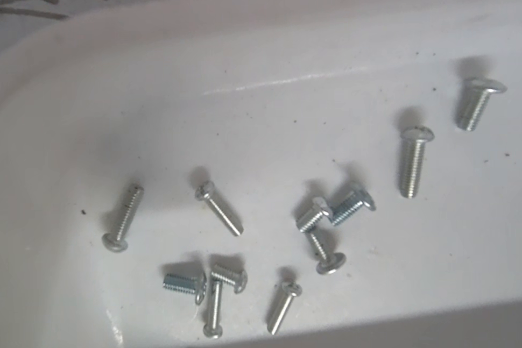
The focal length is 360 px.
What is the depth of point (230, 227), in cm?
13.3
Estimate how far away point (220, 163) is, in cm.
12.6
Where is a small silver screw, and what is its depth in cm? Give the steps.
Pixel: (115, 242)
Opposite edges: (112, 250), (131, 186)
Size in pixels = √((131 - 112)² + (250 - 186)²) = 67 px
Physical size ≈ 2.3 cm
Depth = focal length × physical size / size in pixels = 360 × 2.3 / 67 = 12.4 cm
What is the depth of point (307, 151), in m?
0.126
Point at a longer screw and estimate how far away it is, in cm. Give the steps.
Pixel: (291, 289)
Opposite edges: (267, 324), (294, 283)
Size in pixels = √((294 - 267)² + (324 - 283)²) = 49 px
Physical size ≈ 2.0 cm
Depth = focal length × physical size / size in pixels = 360 × 2.0 / 49 = 14.7 cm
